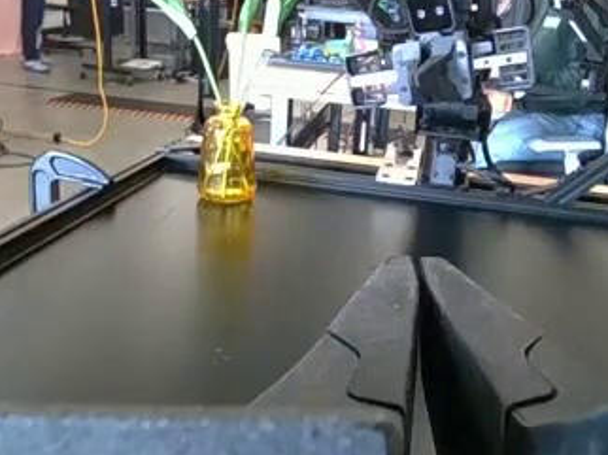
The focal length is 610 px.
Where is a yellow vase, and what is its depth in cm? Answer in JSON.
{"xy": [229, 148], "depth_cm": 68.4}
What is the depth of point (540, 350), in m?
0.071
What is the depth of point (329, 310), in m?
0.486
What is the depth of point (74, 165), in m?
0.666
